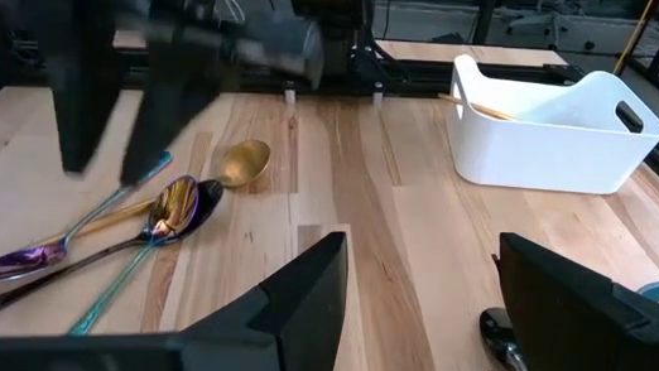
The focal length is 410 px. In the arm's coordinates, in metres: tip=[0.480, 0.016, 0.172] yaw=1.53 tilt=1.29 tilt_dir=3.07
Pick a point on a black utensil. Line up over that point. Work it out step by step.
Black utensil: at (505, 347)
Going straight down, the gripper lands: below the image
Error right in the image ≈ 0.087 m
Error up in the image ≈ 0.074 m
Image right, in the arm's axes = (cos(yaw), sin(yaw)) = (cos(1.53), sin(1.53)) = (0.041, 0.999)
Image up, in the arm's axes = (-sin(yaw), cos(yaw)) = (-0.999, 0.041)
Move = error right · image right + error up · image up = 0.087 · (0.041, 0.999) + 0.074 · (-0.999, 0.041) = (-0.070, 0.090) m
Goal = tip + move = (0.480, 0.016) + (-0.070, 0.090) = (0.410, 0.106) m
Distance to move = √((-0.070)² + 0.090²) = 0.114 m
Lined up before the move (within 0.02 m)? 0.114 ≥ 0.02, so no
